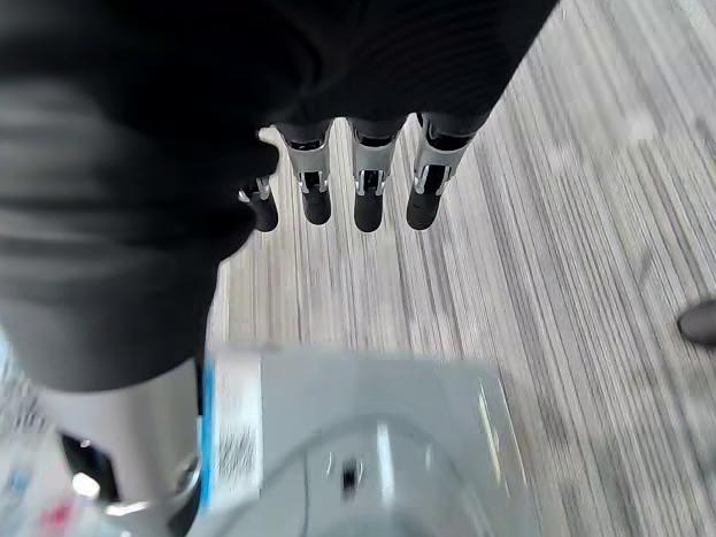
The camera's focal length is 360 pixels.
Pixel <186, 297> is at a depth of 2.3 inches.
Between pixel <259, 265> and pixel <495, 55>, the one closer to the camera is pixel <495, 55>.
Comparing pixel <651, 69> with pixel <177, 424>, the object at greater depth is pixel <651, 69>.
